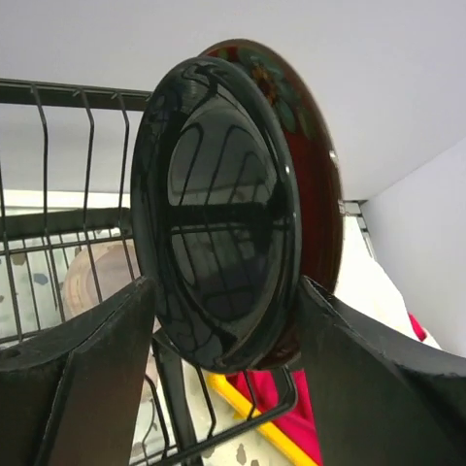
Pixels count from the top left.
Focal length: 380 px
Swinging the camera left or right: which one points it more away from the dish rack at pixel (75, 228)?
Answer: right
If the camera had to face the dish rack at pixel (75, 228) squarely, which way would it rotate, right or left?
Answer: left
